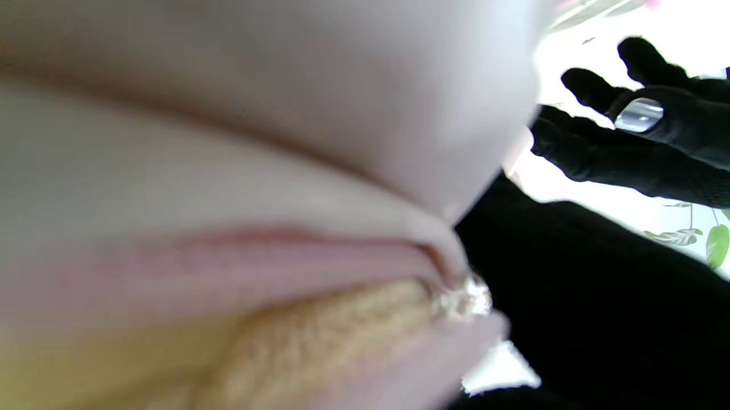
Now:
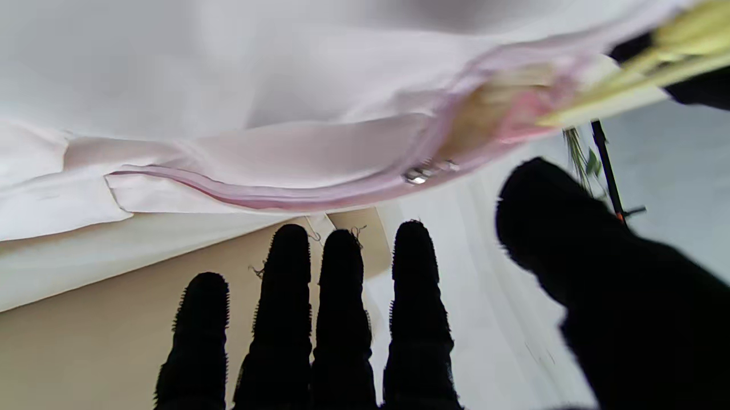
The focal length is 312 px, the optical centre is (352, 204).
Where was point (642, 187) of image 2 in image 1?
out of view
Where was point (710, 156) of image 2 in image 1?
out of view
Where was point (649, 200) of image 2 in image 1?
out of view
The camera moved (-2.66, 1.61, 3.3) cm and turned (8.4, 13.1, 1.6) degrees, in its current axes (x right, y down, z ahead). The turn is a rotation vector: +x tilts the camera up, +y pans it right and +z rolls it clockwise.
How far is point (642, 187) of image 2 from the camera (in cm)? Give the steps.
Same point in image 1: out of view, so can't triangulate
Depth by eye ≈ 83.3 cm
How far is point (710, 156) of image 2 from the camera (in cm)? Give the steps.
Same point in image 1: out of view, so can't triangulate
Depth by eye ≈ 76.0 cm
